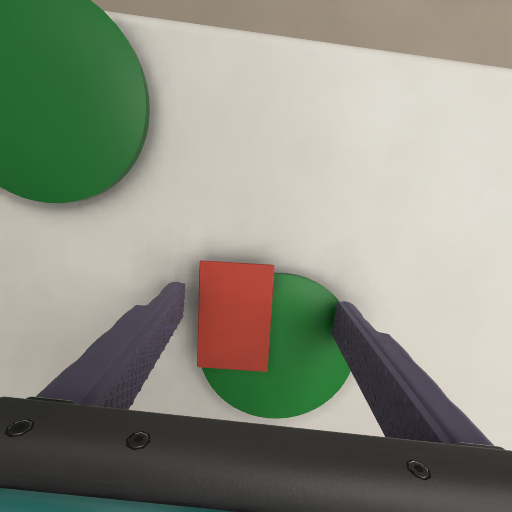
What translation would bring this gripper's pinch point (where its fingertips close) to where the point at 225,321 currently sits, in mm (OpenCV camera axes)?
(-23, 8, -2)

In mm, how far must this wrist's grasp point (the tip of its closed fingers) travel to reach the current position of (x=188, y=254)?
61

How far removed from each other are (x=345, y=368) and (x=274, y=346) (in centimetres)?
5.4

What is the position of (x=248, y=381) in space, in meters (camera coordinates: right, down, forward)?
(-0.005, 0.087, 0.215)

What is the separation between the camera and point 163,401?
233mm

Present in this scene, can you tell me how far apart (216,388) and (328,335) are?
0.088m

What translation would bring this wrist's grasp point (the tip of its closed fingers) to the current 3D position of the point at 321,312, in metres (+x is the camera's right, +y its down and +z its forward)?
(0.041, 0.002, 0.000)

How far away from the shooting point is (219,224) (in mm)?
206

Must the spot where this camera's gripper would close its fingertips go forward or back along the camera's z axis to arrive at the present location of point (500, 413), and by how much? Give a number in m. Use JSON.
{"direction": "forward", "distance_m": 0.031}

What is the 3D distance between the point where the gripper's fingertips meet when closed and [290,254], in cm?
4.2

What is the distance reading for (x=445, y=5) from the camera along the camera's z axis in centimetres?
82.7

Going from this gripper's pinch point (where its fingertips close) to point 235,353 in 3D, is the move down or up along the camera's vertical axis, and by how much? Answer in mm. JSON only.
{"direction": "down", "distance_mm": 30}

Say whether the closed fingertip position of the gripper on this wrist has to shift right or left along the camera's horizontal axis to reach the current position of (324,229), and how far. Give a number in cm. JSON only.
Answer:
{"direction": "right", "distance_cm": 4.3}

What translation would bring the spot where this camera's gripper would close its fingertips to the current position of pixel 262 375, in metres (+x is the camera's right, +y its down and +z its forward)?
(0.002, 0.047, 0.008)

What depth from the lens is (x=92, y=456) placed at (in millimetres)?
59

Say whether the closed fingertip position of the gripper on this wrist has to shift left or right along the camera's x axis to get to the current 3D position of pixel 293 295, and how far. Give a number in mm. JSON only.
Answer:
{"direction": "right", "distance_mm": 22}

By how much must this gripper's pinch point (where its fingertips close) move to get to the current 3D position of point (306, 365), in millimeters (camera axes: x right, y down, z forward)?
(32, 40, 7)

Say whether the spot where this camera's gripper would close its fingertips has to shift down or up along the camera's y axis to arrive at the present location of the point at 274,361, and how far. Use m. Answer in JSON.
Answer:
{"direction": "down", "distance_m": 0.037}

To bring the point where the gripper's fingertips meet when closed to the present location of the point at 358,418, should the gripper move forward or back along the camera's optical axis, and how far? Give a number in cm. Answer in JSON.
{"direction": "forward", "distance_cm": 3.2}

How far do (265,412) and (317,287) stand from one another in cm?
10.0
